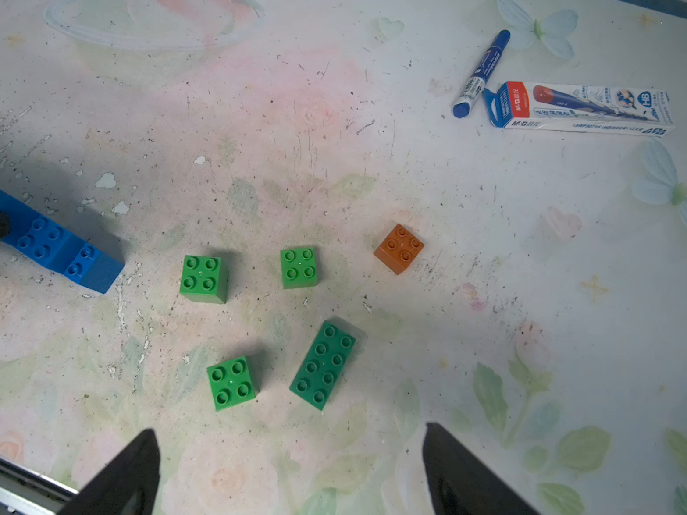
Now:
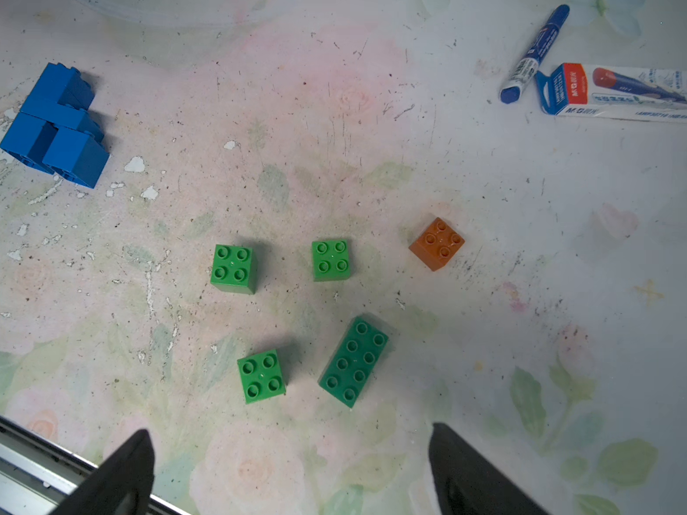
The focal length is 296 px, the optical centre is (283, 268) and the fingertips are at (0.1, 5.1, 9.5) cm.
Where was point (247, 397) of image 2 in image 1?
[216, 404]
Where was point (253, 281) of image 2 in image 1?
[223, 290]
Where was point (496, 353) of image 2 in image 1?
[459, 350]
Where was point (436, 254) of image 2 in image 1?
[397, 258]
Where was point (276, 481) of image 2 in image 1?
[250, 489]
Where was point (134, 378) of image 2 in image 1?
[105, 393]
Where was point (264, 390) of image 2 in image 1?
[233, 396]
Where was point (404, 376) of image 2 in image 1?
[373, 377]
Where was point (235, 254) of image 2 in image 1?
[204, 264]
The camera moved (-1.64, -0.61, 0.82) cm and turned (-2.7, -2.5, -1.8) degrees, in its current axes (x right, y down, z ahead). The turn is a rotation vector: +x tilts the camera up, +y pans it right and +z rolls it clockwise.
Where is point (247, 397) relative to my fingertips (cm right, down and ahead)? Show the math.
In image 1: (216, 404)
Lens distortion: small
With the camera's turn undone = (216, 404) rotated by (2.7, 2.5, 1.8) degrees = (227, 384)
Shift in x = 227 - 247 = -20 px
Pixels from centre = 227 - 283 = -56 px
Depth = (focal length * move right - pixels from centre * move ahead) / shift = (296 * (-1.64) - (-56) * 0.82) / (-20) = (-485.44 - (-45.92)) / (-20) = -439.52 / (-20) = 22.0 cm
Right of the camera ≈ -2.7 cm
Down from the camera ≈ 8.9 cm
Offset = (right, down, depth) - fingertips = (-2.7, 8.9, 22.0) - (0.1, 5.1, 9.5) = (-2.8, 3.8, 12.5) cm
Would the fingertips close on that exact spot? no
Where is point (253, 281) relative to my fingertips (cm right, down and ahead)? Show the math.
In image 1: (223, 290)
Lens distortion: small
With the camera's turn undone = (223, 290) rotated by (2.7, 2.5, 1.8) degrees = (236, 274)
Shift in x = 236 - 253 = -17 px
Pixels from centre = 236 - 283 = -47 px
Depth = (focal length * move right - pixels from centre * move ahead) / shift = (296 * (-1.64) - (-47) * 0.82) / (-17) = (-485.44 - (-38.54)) / (-17) = -446.9 / (-17) = 26.3 cm
Right of the camera = (x - centre x) * depth / focal length = (253 - 283) * 26.3 / 296 = -2.7 cm
Down from the camera = (y - centre y) * depth / focal length = (281 - 268) * 26.3 / 296 = 1.2 cm
Offset = (right, down, depth) - fingertips = (-2.7, 1.2, 26.3) - (0.1, 5.1, 9.5) = (-2.8, -3.9, 16.8) cm
Would the fingertips close on that exact spot? no
